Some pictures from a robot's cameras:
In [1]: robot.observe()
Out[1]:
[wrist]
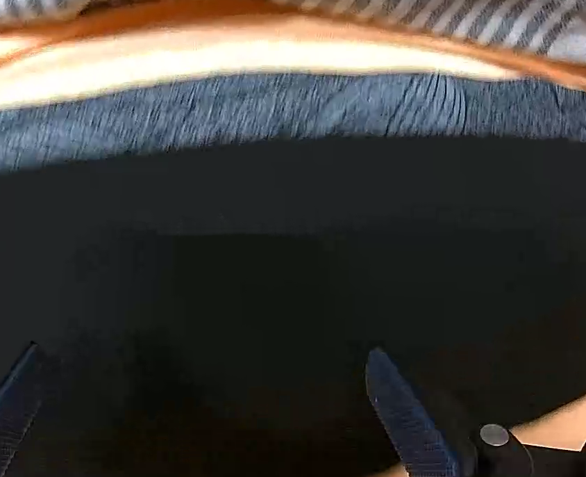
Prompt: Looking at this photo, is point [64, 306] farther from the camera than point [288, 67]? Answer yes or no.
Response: No.

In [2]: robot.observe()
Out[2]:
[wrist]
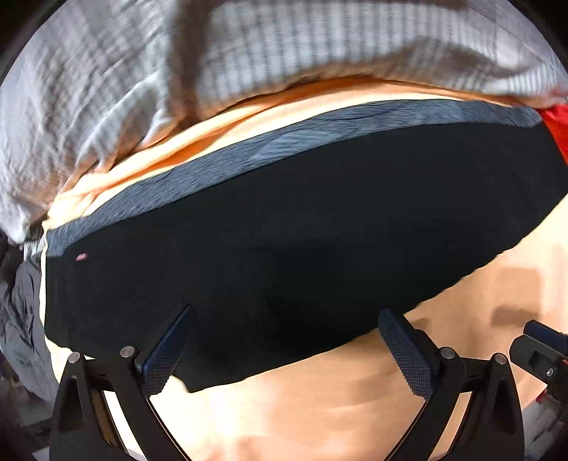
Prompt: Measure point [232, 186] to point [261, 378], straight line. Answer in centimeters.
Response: ~15.2cm

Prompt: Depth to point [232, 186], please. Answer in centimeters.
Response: Roughly 17.2cm.

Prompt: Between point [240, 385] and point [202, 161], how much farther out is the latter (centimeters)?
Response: Estimated 4.7cm.

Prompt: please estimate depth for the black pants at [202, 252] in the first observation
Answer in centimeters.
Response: Somewhere near 16.2cm.

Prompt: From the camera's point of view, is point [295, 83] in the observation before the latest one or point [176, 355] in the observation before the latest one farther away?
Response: Point [295, 83] in the observation before the latest one is the more distant one.

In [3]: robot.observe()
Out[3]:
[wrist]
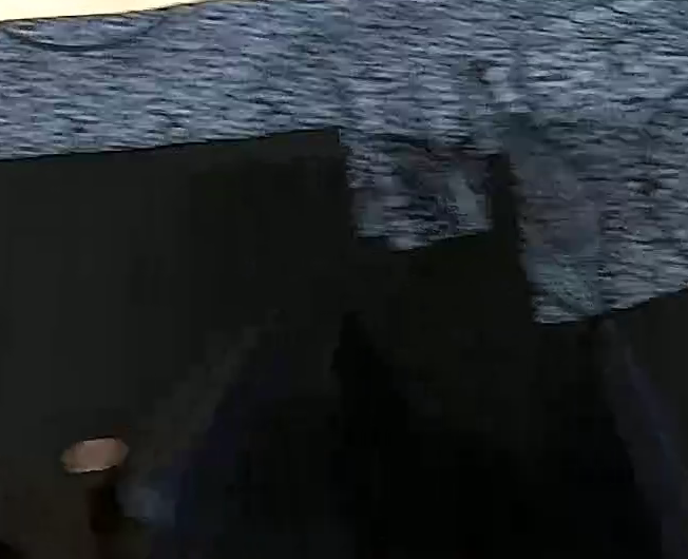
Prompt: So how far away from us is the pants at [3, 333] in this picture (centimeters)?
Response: Roughly 14.7cm.

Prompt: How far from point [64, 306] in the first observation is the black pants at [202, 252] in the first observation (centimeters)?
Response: About 6.0cm, straight-line.

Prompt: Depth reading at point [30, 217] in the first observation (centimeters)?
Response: I'd estimate 15.5cm.

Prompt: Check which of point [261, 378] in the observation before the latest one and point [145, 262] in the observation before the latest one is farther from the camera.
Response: It's point [145, 262] in the observation before the latest one.

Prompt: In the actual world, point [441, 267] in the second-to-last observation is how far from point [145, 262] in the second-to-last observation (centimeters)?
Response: It's about 24.6cm.

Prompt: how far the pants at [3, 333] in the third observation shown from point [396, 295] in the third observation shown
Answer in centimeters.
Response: My estimate is 9.7cm.

